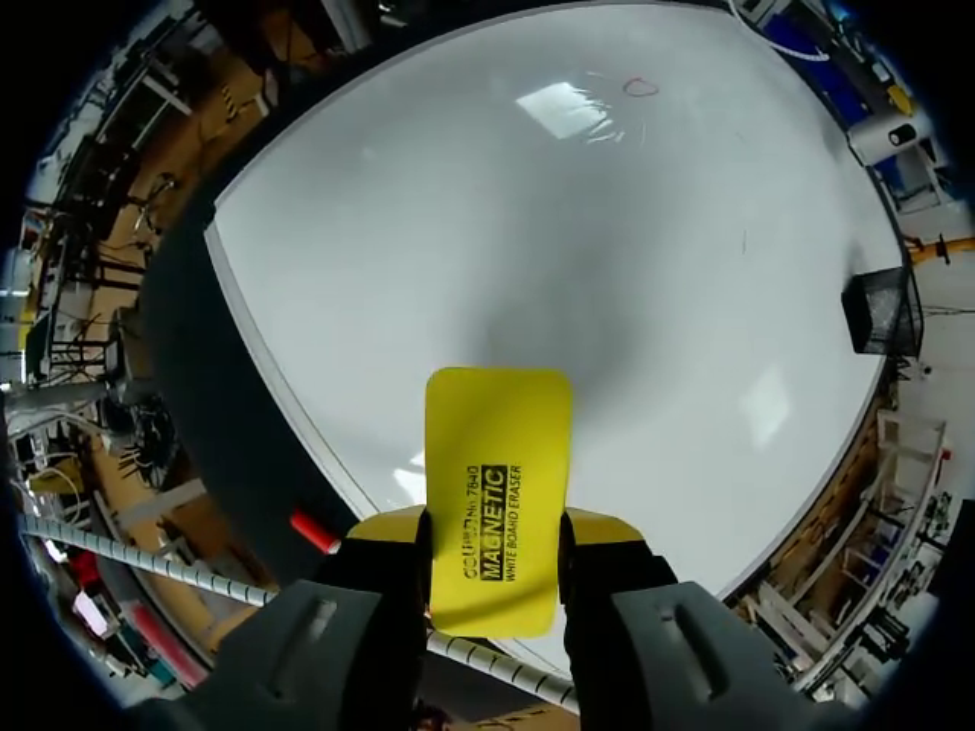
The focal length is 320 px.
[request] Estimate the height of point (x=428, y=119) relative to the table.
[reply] It's 0.0 cm up.
